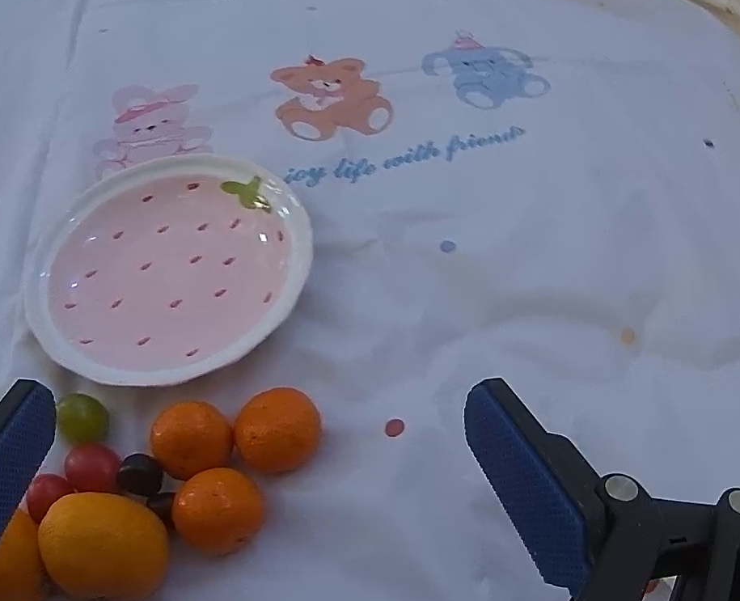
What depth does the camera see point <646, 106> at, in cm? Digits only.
42.4
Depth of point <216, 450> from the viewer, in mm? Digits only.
234
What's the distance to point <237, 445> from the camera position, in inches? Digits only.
9.3
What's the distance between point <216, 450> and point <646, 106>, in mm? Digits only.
486
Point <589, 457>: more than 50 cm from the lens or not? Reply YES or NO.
NO
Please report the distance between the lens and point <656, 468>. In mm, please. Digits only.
226
